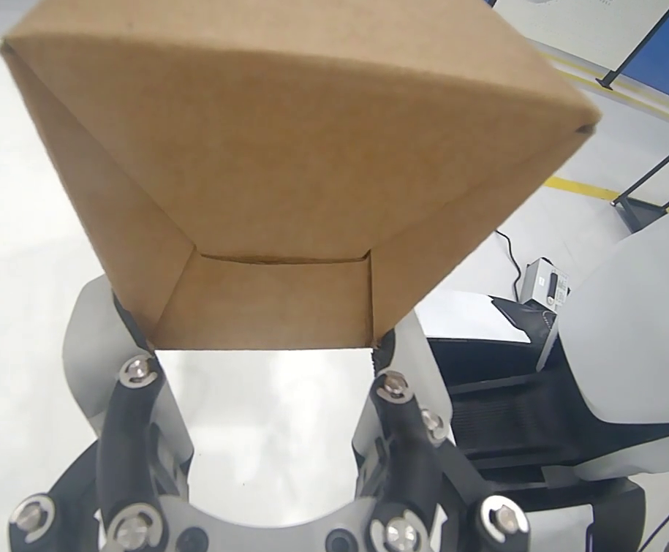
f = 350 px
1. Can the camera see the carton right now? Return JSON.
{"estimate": true}
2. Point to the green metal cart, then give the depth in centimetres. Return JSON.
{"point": null, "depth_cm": null}
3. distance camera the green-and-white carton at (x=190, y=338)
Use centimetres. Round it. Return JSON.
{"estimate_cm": null}
